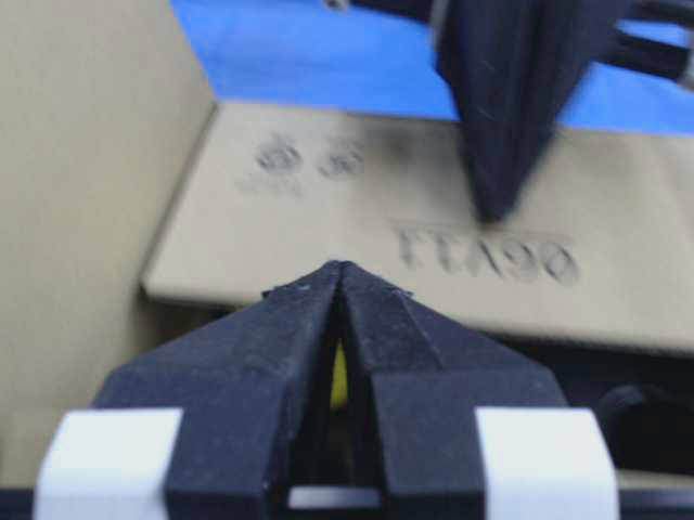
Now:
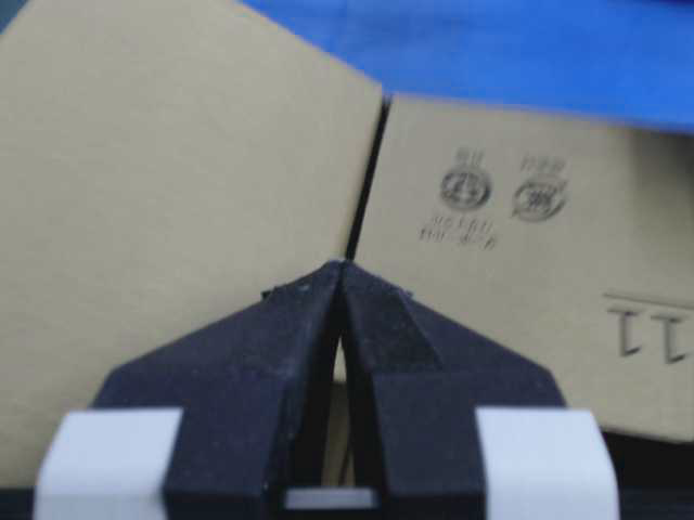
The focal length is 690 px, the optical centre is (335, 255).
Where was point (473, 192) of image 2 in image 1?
[285, 160]
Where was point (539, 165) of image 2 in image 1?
[340, 141]
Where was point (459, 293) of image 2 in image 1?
[261, 234]
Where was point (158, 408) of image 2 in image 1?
on the gripper
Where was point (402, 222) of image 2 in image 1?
[222, 185]
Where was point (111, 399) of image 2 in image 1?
on the gripper
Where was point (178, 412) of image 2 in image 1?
on the gripper
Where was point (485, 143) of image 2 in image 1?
[298, 126]
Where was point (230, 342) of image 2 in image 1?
on the gripper
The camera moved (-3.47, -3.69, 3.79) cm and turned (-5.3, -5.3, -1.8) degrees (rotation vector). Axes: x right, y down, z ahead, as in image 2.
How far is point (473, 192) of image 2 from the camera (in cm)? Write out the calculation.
Same point in image 1: (285, 160)
Lens distortion: small
Without the rotation = (285, 160) rotated by (5.3, 5.3, 1.8) degrees = (353, 94)
Parallax in x = 353 - 473 = -120 px
Pixels from centre = 353 - 335 = 18 px
Depth = (focal length * move right - pixels from centre * move ahead) / parallax = (690 * (-3.47) - 18 * 3.79) / (-120) = (-2394.3 - 68.22) / (-120) = -2462.52 / (-120) = 20.5 cm
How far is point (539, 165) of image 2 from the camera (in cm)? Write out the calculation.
Same point in image 1: (340, 141)
Lens distortion: small
Without the rotation = (340, 141) rotated by (5.3, 5.3, 1.8) degrees = (410, 75)
Parallax in x = 410 - 539 = -129 px
Pixels from centre = 410 - 335 = 75 px
Depth = (focal length * move right - pixels from centre * move ahead) / parallax = (690 * (-3.47) - 75 * 3.79) / (-129) = (-2394.3 - 284.25) / (-129) = -2678.55 / (-129) = 20.8 cm
